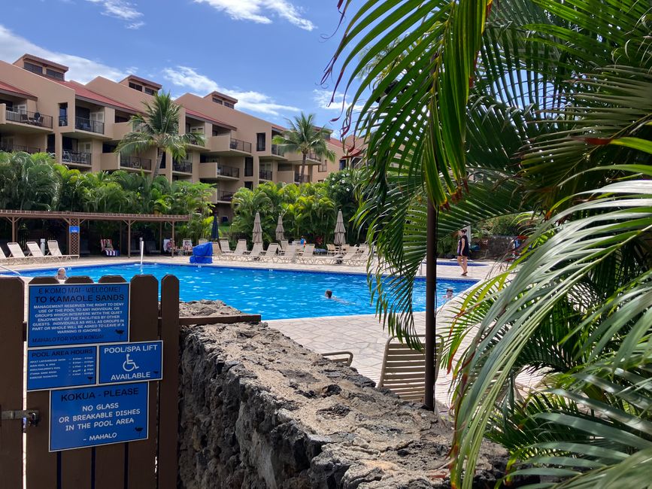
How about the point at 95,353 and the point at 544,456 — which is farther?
the point at 95,353

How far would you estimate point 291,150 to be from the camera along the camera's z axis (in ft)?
140

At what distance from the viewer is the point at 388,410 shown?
2.09 meters

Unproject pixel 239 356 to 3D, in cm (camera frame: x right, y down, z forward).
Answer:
(-47, 62, 284)

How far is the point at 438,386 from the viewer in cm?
601

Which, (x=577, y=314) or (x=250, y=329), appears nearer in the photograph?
(x=577, y=314)

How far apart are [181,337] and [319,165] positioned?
4825 cm

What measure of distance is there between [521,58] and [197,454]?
2.81 meters

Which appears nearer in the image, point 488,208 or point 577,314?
point 577,314

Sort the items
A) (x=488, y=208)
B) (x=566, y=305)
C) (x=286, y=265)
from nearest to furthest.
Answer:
(x=566, y=305), (x=488, y=208), (x=286, y=265)

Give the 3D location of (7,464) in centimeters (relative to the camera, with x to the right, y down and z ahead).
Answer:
(-188, 130, 306)

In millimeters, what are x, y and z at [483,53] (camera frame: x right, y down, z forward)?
(686, -832, 2266)

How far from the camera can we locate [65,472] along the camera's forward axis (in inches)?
124

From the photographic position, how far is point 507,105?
2.50 meters

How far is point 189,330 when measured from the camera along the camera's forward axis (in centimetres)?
347

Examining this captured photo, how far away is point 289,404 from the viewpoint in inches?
82.3

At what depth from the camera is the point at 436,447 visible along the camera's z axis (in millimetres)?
1682

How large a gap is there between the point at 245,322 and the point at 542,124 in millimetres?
2371

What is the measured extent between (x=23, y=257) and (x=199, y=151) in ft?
70.9

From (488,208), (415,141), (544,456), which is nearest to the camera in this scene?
(544,456)

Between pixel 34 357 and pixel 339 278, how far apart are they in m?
17.1

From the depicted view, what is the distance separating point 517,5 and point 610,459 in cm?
201

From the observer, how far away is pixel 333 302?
15789 millimetres
